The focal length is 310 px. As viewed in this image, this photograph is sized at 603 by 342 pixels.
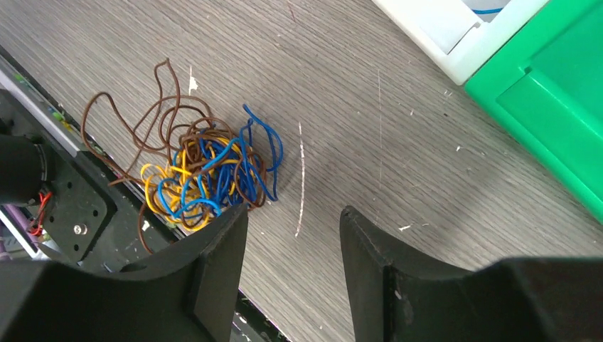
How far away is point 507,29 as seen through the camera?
0.128 metres

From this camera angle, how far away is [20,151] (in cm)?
26.1

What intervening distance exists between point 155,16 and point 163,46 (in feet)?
0.092

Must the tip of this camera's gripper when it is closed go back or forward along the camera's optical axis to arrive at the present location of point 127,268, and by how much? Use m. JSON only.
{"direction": "back", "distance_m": 0.076}

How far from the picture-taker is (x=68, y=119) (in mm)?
291

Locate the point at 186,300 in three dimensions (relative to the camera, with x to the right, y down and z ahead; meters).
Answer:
(-0.024, 0.028, 0.067)

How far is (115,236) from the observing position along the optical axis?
269mm

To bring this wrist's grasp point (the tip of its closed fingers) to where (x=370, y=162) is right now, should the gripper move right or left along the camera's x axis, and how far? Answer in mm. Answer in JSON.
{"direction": "right", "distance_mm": 50}

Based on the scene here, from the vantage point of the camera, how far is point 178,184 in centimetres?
20.8

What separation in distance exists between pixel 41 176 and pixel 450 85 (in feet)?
1.110

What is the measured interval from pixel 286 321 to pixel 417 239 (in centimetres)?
10.9

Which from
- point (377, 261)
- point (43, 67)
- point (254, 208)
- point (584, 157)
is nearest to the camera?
point (377, 261)

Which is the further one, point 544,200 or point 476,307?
point 544,200

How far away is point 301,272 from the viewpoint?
0.215 m

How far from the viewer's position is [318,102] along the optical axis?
0.210 metres

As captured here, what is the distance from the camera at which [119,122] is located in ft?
0.883

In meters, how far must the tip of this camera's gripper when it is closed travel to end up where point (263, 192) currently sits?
0.074

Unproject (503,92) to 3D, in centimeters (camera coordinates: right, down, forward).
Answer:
(9.5, -3.8, 14.0)

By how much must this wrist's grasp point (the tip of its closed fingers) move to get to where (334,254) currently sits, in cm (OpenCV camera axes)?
(2.8, 3.5, 5.8)

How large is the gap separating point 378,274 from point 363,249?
1.7 cm

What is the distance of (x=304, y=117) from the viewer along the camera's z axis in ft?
0.701

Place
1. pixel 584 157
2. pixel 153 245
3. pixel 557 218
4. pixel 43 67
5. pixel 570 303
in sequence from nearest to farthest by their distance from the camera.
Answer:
pixel 570 303 → pixel 584 157 → pixel 557 218 → pixel 153 245 → pixel 43 67

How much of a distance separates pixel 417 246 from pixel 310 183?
0.079 metres

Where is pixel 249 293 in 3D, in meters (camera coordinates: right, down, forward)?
(-0.036, 0.088, 0.229)

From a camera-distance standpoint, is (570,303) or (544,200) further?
(544,200)

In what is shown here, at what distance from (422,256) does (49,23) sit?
15.30 inches

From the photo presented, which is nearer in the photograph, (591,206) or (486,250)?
(591,206)
